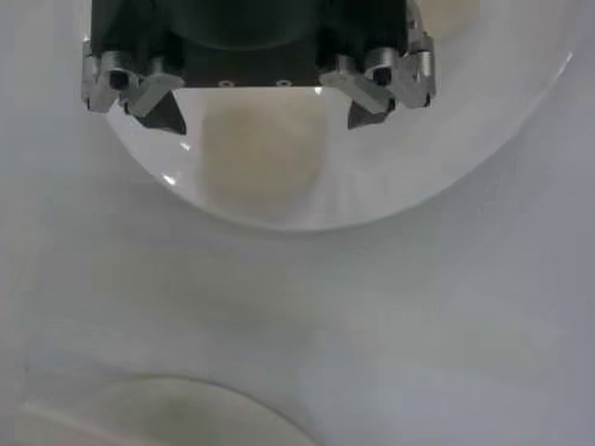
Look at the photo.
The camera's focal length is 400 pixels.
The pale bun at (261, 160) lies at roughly 25.8 cm from the camera.
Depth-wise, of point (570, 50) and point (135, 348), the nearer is point (570, 50).
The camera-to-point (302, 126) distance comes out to 25.5 cm.
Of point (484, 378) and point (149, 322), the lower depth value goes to point (484, 378).
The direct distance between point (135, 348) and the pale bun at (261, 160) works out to 16.6 cm.
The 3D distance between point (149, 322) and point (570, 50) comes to 31.2 cm.
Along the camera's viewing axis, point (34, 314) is 30.6 cm out.
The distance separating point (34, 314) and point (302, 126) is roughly 25.3 cm.
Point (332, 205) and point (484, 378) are 13.8 cm apart.
